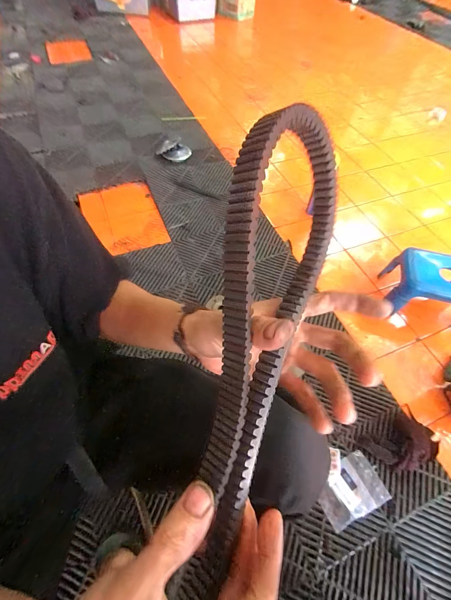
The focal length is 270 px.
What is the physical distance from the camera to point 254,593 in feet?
0.510

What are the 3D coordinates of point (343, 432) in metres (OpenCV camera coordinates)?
(0.302, 0.343, 0.680)

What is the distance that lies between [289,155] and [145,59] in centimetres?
227.4

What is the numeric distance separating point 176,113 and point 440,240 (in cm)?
148.2

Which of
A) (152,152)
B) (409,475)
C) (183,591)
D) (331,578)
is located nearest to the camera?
(183,591)

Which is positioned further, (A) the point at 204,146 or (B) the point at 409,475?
(A) the point at 204,146

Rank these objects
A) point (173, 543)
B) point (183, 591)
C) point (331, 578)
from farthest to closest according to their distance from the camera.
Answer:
1. point (331, 578)
2. point (183, 591)
3. point (173, 543)

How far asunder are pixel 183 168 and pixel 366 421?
1.206m

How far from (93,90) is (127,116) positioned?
37.1 centimetres

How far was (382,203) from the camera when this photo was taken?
1207 mm

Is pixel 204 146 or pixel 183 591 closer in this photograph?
pixel 183 591

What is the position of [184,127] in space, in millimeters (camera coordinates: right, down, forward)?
(-221, -929, 1478)

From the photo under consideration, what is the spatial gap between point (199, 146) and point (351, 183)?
0.777 metres

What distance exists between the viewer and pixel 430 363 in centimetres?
78.6

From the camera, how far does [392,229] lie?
1.148m

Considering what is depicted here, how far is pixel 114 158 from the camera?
129.4 cm

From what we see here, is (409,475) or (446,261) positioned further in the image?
(446,261)

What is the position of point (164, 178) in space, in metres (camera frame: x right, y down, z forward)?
(-0.273, -0.538, 1.215)

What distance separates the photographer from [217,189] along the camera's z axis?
119.8 cm

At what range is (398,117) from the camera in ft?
5.524

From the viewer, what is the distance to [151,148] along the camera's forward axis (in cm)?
134.4

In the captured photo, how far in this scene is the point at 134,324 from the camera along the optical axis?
330 millimetres

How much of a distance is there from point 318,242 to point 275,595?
0.246m
